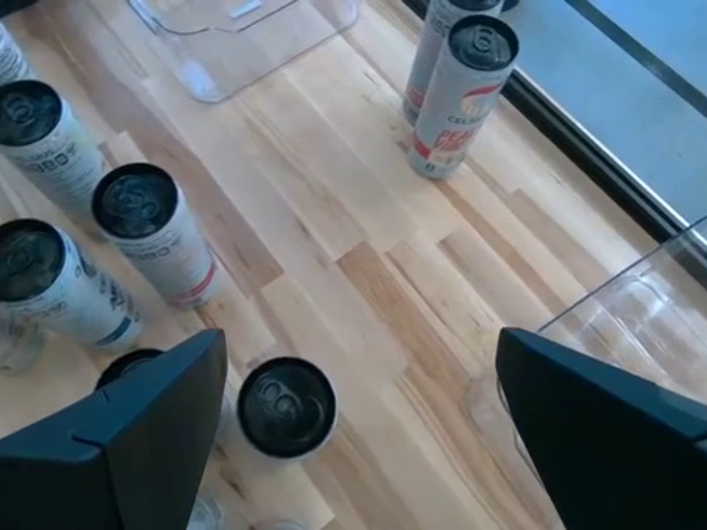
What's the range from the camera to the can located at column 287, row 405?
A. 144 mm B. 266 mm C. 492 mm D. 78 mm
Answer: B
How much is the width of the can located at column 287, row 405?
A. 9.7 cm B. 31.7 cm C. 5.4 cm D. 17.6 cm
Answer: C
